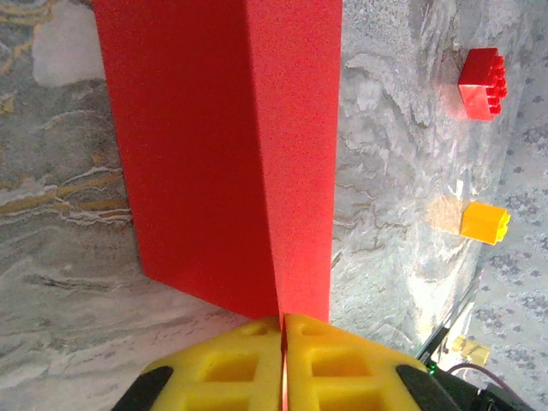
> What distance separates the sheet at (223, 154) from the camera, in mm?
71 millimeters
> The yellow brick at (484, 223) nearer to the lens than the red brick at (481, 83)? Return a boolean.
False
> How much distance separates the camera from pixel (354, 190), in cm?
18.5 centimeters
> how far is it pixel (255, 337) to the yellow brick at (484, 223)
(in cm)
38.9 centimeters
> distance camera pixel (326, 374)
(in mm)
71 millimeters
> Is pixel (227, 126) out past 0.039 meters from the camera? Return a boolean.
True
